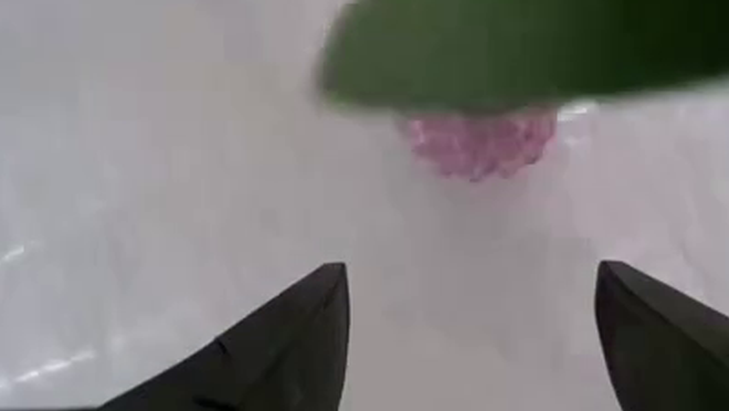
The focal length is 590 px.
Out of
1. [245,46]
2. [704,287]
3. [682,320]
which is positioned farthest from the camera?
[245,46]

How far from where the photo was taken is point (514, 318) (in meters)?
0.24

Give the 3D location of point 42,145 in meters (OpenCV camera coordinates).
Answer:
(-0.145, -0.028, 0.281)

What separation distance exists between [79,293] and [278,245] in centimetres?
9.5

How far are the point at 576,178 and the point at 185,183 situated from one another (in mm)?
168

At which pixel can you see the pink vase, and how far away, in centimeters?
[479, 147], 24.4 centimeters

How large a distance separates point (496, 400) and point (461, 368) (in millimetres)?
20

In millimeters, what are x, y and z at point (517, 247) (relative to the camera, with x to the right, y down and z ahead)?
(64, 17, 241)

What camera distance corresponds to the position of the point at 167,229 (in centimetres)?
27.0

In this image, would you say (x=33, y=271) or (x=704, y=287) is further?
(x=33, y=271)

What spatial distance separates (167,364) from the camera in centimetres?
27.0

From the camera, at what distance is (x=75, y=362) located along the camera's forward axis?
0.913ft

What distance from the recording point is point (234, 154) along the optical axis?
26.4cm

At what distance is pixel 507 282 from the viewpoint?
0.24 metres

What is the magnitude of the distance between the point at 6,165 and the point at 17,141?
12 mm

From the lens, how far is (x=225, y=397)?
6.3cm

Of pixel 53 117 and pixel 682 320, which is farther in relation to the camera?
pixel 53 117

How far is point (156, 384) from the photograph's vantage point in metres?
0.07
